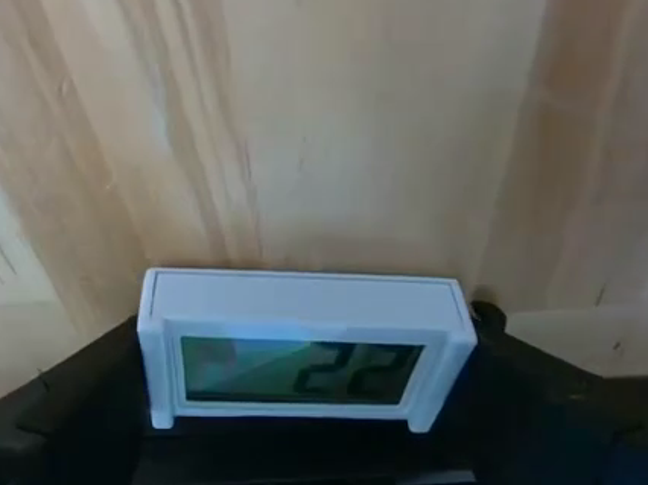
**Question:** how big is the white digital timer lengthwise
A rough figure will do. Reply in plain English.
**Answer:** The overall length of the white digital timer works out to 60 mm.

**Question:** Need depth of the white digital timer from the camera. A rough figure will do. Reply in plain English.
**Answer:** From the lens, the white digital timer is about 89 mm away.

